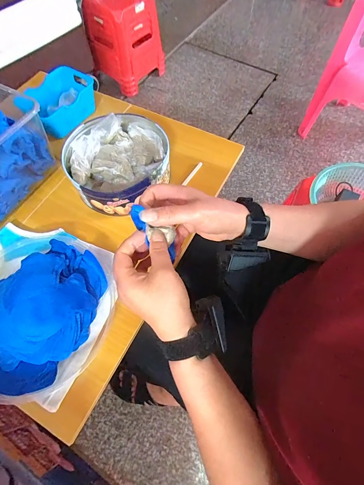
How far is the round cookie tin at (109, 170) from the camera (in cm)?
49.5
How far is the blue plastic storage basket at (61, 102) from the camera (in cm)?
58.0
